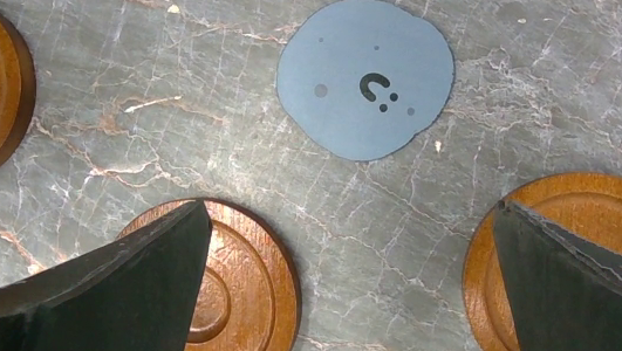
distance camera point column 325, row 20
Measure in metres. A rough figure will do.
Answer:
approximately 0.26 metres
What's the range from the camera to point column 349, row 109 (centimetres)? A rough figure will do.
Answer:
approximately 26 centimetres
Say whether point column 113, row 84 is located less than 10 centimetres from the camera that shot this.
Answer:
nope
